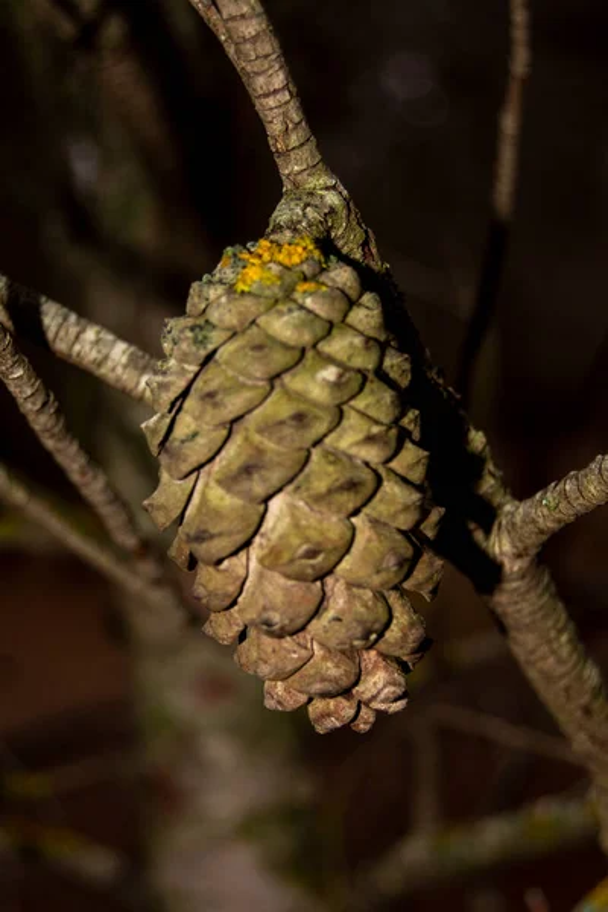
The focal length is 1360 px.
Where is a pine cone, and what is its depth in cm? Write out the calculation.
Position in the image: (298, 479)
Edges: (253, 247), (339, 725)
Span in pixels = √((339 − 253)² + (725 − 247)²) = 486 px
Actual span ≈ 9.8 cm
Depth = focal length × actual span / span in pixels = 1360 × 9.8 / 486 = 27.4 cm
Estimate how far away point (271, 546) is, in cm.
27.1
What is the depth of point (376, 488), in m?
0.272
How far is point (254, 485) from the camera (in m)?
0.270
